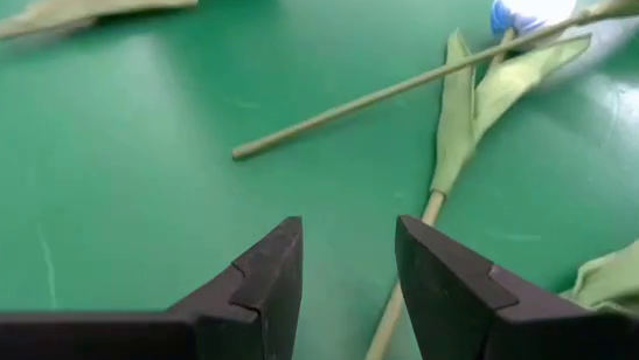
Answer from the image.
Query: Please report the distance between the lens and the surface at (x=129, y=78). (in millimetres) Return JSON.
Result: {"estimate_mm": 188}
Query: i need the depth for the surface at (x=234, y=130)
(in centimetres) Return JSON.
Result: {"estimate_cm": 17.5}
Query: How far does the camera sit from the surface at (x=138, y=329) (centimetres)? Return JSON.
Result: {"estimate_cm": 3.4}
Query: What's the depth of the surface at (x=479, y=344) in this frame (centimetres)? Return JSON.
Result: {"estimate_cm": 6.9}
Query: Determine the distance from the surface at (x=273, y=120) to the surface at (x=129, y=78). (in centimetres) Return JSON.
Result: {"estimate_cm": 7.8}
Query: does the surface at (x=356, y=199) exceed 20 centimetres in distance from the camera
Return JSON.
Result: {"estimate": false}
